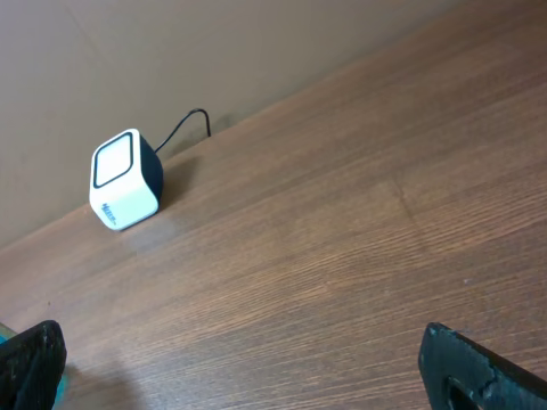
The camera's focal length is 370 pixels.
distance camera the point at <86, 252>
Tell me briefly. Estimated at 51.6 cm.
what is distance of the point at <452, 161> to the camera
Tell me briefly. Approximately 32.0 cm.
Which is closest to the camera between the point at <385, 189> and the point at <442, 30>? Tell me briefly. The point at <385, 189> sits closer.
